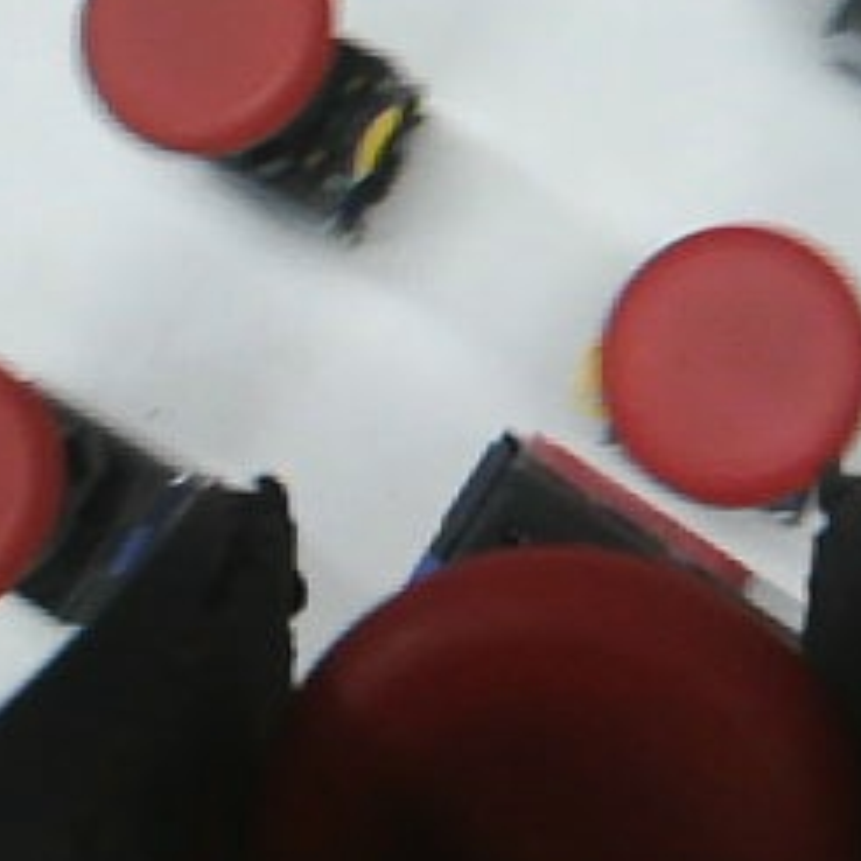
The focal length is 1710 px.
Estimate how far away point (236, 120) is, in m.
0.247
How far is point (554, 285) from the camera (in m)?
0.313
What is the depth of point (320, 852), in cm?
10.3
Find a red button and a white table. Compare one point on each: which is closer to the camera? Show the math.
Red button: at (554, 834), depth ≈ 10.1 cm
White table: at (481, 120), depth ≈ 32.1 cm
Comparison: 10.1 < 32.1
Closer: red button
